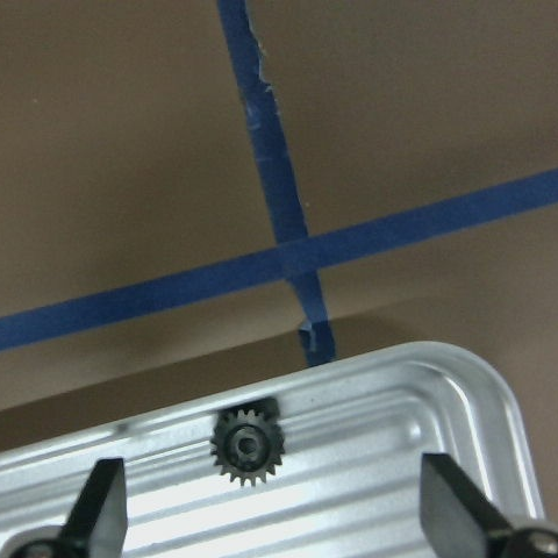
**What would it take, sideways and vertically, for the arm to point at the bearing gear? A rough figure will do.**
Left 7 mm, up 11 mm

**How far is the bearing gear from where the picture was taken? A rough figure will do.**
157 mm

